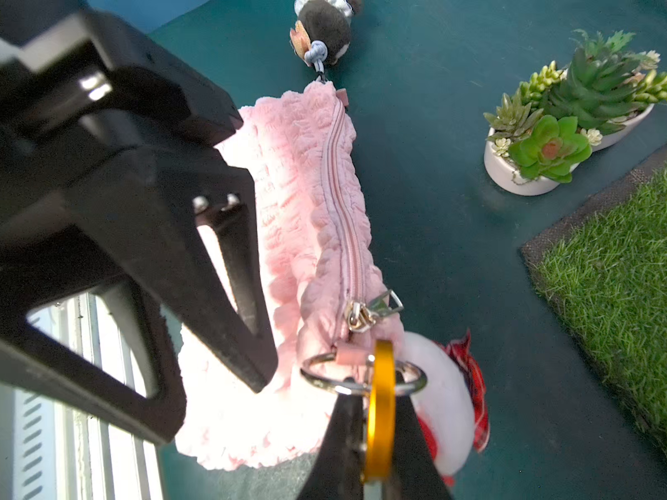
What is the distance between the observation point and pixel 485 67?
32.2 centimetres

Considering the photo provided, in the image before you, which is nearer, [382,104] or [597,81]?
[597,81]

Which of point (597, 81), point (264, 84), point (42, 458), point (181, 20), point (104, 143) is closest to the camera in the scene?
point (104, 143)

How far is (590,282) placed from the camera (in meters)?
0.22

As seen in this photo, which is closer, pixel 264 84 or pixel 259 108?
pixel 259 108

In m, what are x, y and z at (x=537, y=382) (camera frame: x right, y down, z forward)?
(0.163, 0.099, 0.215)

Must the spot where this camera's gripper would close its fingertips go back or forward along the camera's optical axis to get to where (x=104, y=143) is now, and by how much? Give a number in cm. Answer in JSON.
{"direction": "back", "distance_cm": 2.8}

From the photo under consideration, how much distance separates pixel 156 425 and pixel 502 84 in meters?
0.41

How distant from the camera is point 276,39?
425 mm

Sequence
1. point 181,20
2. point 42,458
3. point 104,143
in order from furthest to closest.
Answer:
point 181,20 > point 42,458 > point 104,143

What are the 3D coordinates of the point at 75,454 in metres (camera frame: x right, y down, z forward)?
(-0.235, 0.175, 0.289)

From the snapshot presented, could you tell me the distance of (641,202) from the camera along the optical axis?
0.23 metres

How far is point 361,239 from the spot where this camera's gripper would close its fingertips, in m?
0.10

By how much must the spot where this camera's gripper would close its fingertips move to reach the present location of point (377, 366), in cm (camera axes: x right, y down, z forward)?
(0.2, -2.0, -2.8)

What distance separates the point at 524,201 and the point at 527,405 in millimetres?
169

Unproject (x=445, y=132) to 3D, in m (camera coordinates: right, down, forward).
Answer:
(0.129, -0.126, 0.306)

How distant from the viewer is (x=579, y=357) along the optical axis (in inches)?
8.36

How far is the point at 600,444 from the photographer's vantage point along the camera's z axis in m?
0.19

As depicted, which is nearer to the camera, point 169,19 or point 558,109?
point 558,109

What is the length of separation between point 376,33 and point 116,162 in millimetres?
428

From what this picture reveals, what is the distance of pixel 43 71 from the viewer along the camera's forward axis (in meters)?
0.07

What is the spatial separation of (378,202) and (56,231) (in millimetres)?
253

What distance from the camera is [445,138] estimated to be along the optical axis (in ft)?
0.99

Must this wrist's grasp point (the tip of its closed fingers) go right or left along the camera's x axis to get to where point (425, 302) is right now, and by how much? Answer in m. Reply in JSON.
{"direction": "right", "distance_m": 0.076}

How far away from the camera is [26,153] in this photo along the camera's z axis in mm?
70

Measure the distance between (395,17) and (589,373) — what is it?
1.494 feet
